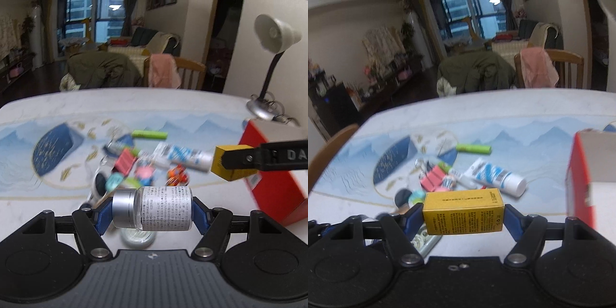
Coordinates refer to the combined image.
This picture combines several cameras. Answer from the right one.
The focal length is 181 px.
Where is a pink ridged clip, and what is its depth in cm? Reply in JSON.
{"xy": [432, 179], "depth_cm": 36.2}
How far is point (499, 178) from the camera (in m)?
0.309
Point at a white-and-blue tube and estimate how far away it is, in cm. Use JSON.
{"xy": [494, 176], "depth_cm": 31.6}
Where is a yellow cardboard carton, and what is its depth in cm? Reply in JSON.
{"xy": [463, 212], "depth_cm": 12.5}
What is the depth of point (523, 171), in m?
0.339
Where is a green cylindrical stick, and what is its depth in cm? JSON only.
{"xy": [473, 148], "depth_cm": 40.2}
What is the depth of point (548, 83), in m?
0.988
